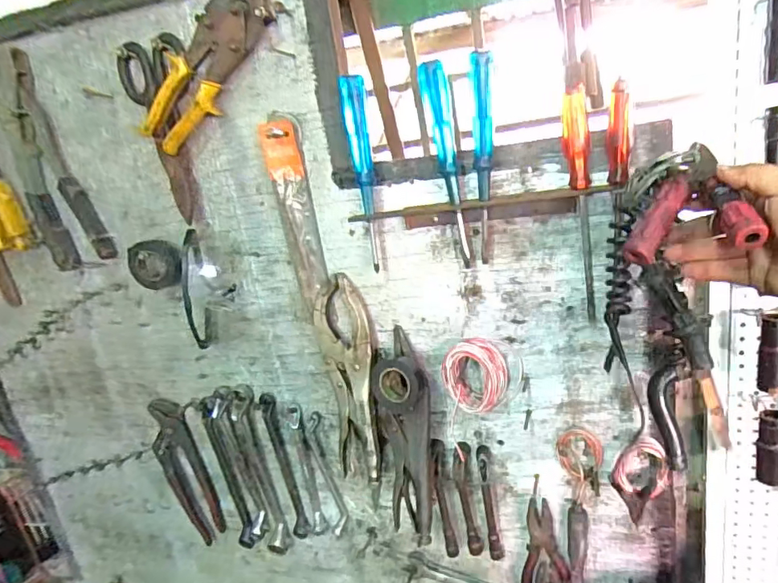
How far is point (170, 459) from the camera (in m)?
0.744
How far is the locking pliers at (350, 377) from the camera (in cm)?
61.8
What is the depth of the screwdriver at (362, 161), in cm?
53.6
